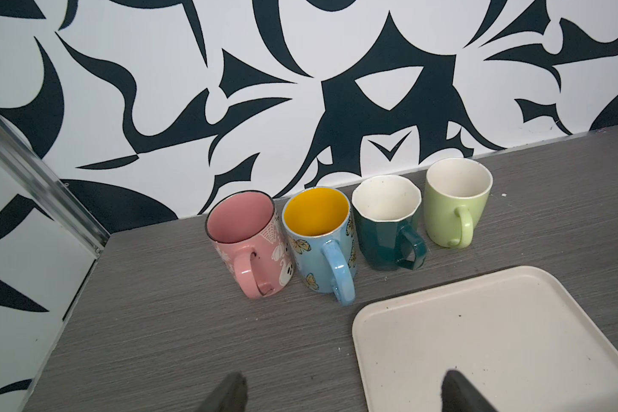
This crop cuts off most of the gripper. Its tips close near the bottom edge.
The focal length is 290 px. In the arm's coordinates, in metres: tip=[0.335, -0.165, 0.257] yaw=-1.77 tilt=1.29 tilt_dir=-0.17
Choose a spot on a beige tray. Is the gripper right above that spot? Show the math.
Beige tray: pixel (502, 326)
Spot straight below the gripper: below the picture
Error right in the picture: about 0.175 m
Error up in the picture: about 0.140 m
Picture right, in the arm's axes = (cos(yaw), sin(yaw)) = (cos(-1.77), sin(-1.77)) = (-0.198, -0.980)
Picture up, in the arm's axes = (-sin(yaw), cos(yaw)) = (0.980, -0.198)
Move = error right * picture right + error up * picture up = 0.175 * (-0.198, -0.980) + 0.140 * (0.980, -0.198) = (0.103, -0.199) m
New position = tip + move = (0.335, -0.165) + (0.103, -0.199) = (0.438, -0.364) m
Distance to move = sqrt(0.103^2 + (-0.199)^2) = 0.224 m
Lined up (within 0.02 m)? 0.224 >= 0.02, so no
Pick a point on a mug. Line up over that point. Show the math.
Mug: pixel (385, 196)
Spot straight below the gripper: below the picture
Error right in the picture: about 0.052 m
Error up in the picture: about 0.278 m
Picture right, in the arm's axes = (cos(yaw), sin(yaw)) = (cos(-1.77), sin(-1.77)) = (-0.198, -0.980)
Picture up, in the arm's axes = (-sin(yaw), cos(yaw)) = (0.980, -0.198)
Move = error right * picture right + error up * picture up = 0.052 * (-0.198, -0.980) + 0.278 * (0.980, -0.198) = (0.262, -0.106) m
New position = tip + move = (0.335, -0.165) + (0.262, -0.106) = (0.597, -0.271) m
Distance to move = sqrt(0.262^2 + (-0.106)^2) = 0.283 m
Already lined up (within 0.02 m)? 0.283 >= 0.02, so no
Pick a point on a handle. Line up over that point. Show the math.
Handle: pixel (331, 250)
Spot straight below the gripper: below the picture
Error right in the picture: about -0.020 m
Error up in the picture: about 0.184 m
Picture right, in the arm's axes = (cos(yaw), sin(yaw)) = (cos(-1.77), sin(-1.77)) = (-0.198, -0.980)
Picture up, in the arm's axes = (-sin(yaw), cos(yaw)) = (0.980, -0.198)
Move = error right * picture right + error up * picture up = -0.020 * (-0.198, -0.980) + 0.184 * (0.980, -0.198) = (0.184, -0.017) m
New position = tip + move = (0.335, -0.165) + (0.184, -0.017) = (0.519, -0.182) m
Distance to move = sqrt(0.184^2 + (-0.017)^2) = 0.185 m
Already lined up (within 0.02 m)? 0.185 >= 0.02, so no
